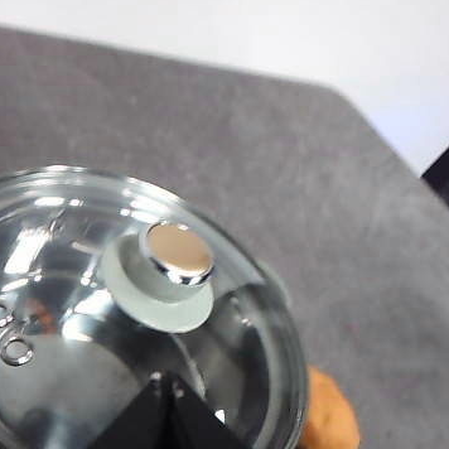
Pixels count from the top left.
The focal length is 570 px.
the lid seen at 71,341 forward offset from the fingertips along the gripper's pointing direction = 29.3 centimeters.
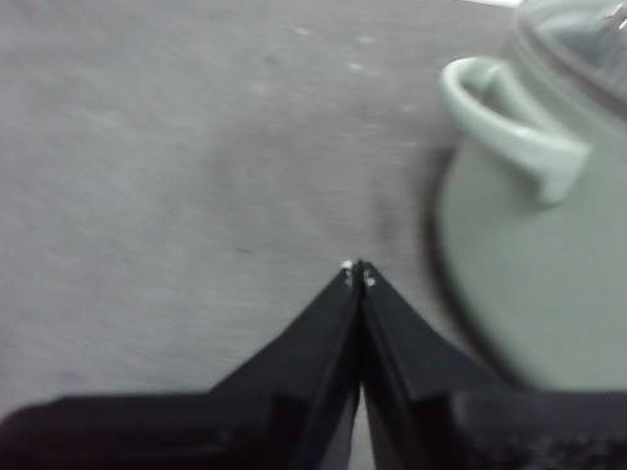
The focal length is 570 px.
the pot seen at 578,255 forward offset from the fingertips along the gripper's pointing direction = 7.3 centimeters.
